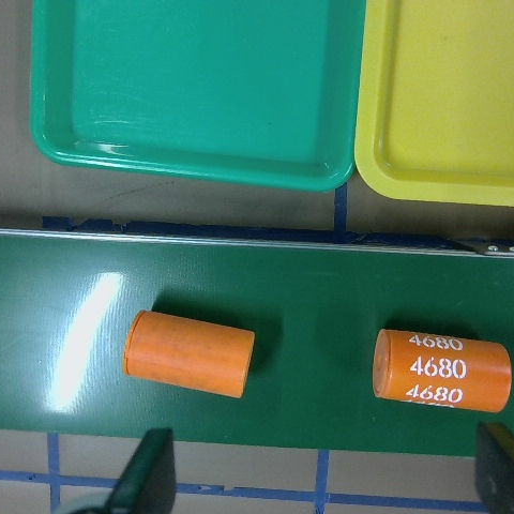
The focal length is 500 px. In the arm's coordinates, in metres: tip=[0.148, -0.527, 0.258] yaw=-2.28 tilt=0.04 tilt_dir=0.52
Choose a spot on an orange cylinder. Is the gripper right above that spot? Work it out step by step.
Orange cylinder: pixel (419, 368)
Spot straight below the gripper: (312, 313)
Offset right in the image ≈ 0.066 m
Offset up in the image ≈ -0.031 m
Image right, in the arm's axes = (cos(yaw), sin(yaw)) = (cos(-2.28), sin(-2.28)) = (-0.651, -0.759)
Image up, in the arm's axes = (-sin(yaw), cos(yaw)) = (0.759, -0.651)
Move = offset right * image right + offset up * image up = 0.066 * (-0.651, -0.759) + (-0.031) * (0.759, -0.651) = (-0.066, -0.030) m
Goal = tip + move = (0.148, -0.527) + (-0.066, -0.030) = (0.082, -0.557) m
Distance to move = sqrt((-0.066)^2 + (-0.030)^2) = 0.072 m
Lined up (within 0.02 m)? 0.072 >= 0.02, so no
